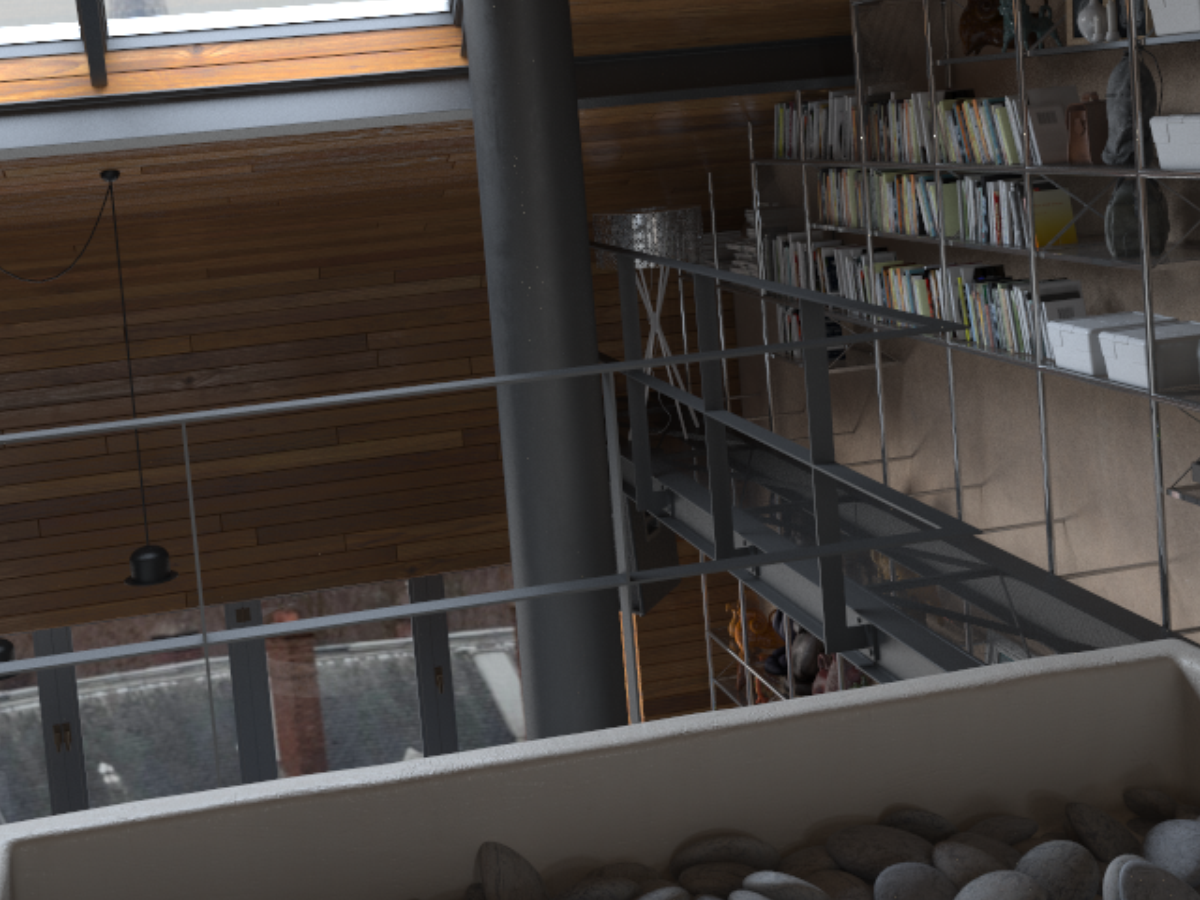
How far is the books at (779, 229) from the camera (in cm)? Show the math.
Opposite edges: (744, 230), (805, 230)
True size ≈ 26.6 cm
Size in pixels = 805 - 744 = 61 px
Focal length ≈ 1660 px
Distance from the camera = focal length * true size / size in pixels = 1660 * 26.6 / 61 = 723.9 cm
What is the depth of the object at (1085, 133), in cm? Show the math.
Opposite edges: (1088, 93), (1090, 164)
True size ≈ 20.0 cm
Size in pixels = sqrt((1090 - 1088)^2 + (164 - 93)^2) = 71 px
Distance from the camera = focal length * true size / size in pixels = 1660 * 20.0 / 71 = 467.6 cm
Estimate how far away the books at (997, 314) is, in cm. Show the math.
Opposite edges: (1003, 280), (1003, 352)
True size ≈ 22.6 cm
Size in pixels = 352 - 280 = 72 px
Distance from the camera = focal length * true size / size in pixels = 1660 * 22.6 / 72 = 521.1 cm
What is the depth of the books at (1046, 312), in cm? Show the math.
Opposite edges: (1046, 280), (1046, 356)
True size ≈ 23.5 cm
Size in pixels = 356 - 280 = 76 px
Distance from the camera = focal length * true size / size in pixels = 1660 * 23.5 / 76 = 513.3 cm
